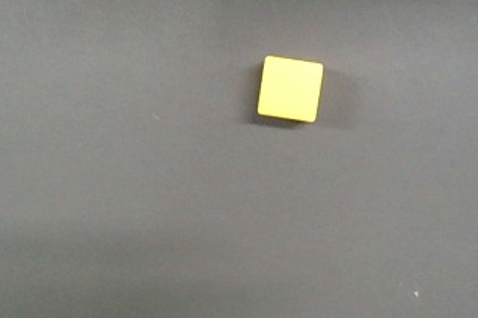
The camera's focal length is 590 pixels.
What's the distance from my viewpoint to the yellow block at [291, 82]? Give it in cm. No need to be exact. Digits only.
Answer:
50
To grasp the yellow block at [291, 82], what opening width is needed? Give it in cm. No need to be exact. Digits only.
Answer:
5
